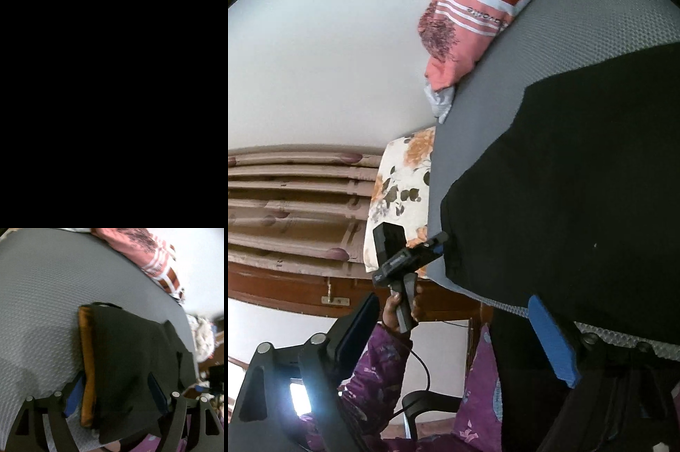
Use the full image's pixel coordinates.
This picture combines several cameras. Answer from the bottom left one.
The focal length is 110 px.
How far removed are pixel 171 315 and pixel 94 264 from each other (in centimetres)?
39.0

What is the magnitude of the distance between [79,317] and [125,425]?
15.2cm

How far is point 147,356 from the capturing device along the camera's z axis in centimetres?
15.0

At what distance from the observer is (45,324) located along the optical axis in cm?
10.6

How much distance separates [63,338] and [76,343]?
18 mm

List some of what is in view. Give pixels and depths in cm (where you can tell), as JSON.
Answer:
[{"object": "grey textured bed", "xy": [30, 297]}, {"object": "folded black cloth pants", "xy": [130, 359], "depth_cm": 13.3}, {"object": "orange-brown strip", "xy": [87, 366], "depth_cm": 11.5}]

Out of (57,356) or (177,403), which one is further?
(57,356)

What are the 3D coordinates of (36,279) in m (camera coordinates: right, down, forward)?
(-0.109, -0.089, 0.105)

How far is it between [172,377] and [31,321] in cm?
29.8

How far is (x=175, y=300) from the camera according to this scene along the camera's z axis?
0.597m

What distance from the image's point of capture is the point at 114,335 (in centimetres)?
13.1

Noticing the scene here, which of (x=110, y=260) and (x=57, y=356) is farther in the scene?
(x=110, y=260)

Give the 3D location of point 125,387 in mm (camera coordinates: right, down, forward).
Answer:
(16, 57, 119)

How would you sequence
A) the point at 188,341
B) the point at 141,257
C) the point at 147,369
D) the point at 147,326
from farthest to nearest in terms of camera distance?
the point at 188,341 → the point at 141,257 → the point at 147,326 → the point at 147,369

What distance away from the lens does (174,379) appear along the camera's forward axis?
0.229 m

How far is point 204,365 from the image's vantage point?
2.621 m

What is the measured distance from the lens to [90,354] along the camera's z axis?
119 millimetres

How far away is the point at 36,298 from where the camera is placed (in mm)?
102
